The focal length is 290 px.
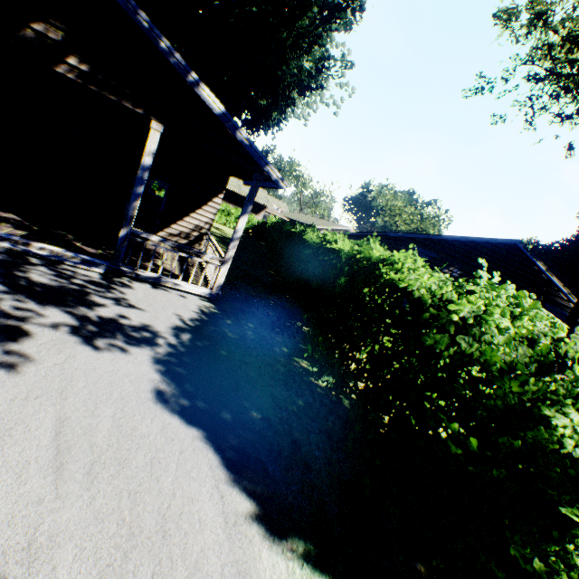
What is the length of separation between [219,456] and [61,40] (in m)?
7.69

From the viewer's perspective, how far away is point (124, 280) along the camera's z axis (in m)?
6.92

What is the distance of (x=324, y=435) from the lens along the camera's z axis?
4441 millimetres

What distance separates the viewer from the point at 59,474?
8.08 ft

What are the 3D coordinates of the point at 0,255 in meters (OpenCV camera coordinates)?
(-5.57, -0.65, 5.58)

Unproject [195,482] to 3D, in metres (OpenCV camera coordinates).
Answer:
(-0.93, 1.93, 2.89)

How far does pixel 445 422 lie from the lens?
2582 millimetres

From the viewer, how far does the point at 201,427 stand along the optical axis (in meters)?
3.59

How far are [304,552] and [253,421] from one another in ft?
5.42

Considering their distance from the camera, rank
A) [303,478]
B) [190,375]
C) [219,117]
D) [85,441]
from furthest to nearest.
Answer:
[219,117]
[190,375]
[303,478]
[85,441]

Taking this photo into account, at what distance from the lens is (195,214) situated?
1189cm

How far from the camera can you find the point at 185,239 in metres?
12.1

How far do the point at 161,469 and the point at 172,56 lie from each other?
6.98 m

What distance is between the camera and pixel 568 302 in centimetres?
1593

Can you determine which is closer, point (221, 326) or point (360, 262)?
point (360, 262)

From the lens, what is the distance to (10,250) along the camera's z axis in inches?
235

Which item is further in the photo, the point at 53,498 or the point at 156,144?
the point at 156,144

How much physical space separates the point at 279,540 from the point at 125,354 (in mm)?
3176

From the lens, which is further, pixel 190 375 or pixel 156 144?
pixel 156 144

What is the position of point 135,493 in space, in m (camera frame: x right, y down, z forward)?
(-1.37, 1.81, 2.57)

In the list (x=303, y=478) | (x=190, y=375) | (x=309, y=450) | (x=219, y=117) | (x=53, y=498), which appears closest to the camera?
(x=53, y=498)

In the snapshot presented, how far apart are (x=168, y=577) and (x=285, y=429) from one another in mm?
2248

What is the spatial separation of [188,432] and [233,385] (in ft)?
4.27
